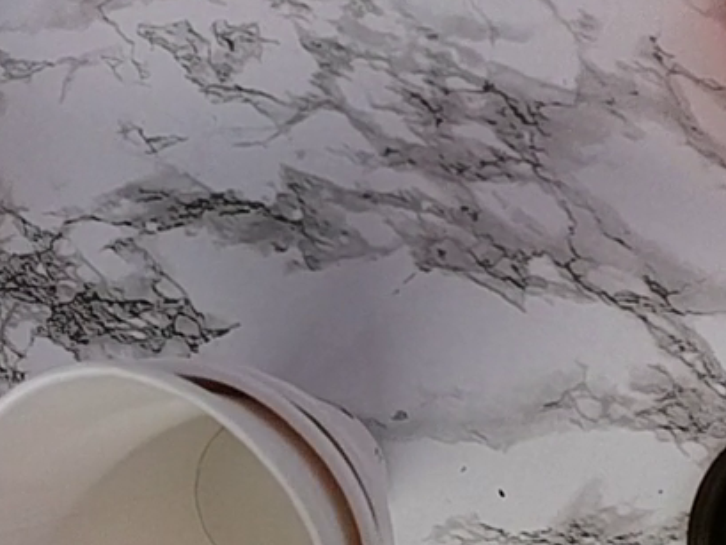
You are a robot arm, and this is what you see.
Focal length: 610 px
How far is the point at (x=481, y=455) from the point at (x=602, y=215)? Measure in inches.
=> 4.5 inches
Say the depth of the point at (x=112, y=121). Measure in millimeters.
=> 274 millimeters
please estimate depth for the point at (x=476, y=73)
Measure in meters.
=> 0.267 meters
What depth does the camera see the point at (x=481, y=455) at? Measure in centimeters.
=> 23.6 centimeters
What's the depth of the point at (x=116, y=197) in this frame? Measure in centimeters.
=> 26.7 centimeters
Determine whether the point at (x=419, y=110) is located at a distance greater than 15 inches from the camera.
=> No
